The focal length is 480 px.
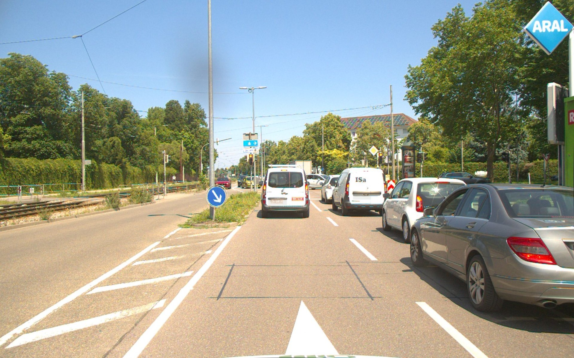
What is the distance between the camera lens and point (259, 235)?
40.2 ft

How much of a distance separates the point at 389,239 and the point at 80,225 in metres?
10.6

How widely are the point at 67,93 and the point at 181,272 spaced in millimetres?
53554

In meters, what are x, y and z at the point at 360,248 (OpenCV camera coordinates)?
(1.44, 1.45, 10.11)

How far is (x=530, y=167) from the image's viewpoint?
6791 centimetres

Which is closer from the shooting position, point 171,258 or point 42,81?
point 171,258

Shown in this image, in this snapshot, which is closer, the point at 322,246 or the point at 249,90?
the point at 322,246

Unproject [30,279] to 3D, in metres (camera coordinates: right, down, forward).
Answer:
(-3.98, 1.50, 7.37)

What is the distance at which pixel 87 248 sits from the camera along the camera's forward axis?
1049 centimetres

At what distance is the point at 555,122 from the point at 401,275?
65.0ft

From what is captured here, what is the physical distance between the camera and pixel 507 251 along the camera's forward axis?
5129 millimetres

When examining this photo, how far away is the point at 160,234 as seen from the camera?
1267 centimetres

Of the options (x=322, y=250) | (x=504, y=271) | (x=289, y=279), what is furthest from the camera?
(x=322, y=250)

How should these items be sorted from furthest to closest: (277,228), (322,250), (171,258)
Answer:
(277,228) → (322,250) → (171,258)

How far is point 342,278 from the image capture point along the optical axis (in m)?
7.16

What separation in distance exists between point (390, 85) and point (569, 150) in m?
38.0

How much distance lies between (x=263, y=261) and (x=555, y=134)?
20174mm

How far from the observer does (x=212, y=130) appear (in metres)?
15.4

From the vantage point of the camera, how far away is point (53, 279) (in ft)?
23.4

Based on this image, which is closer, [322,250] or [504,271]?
[504,271]

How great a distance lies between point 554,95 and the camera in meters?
23.4

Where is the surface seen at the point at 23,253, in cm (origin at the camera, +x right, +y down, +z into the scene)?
(-565, 155, 1018)

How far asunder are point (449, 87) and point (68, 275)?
48380 mm
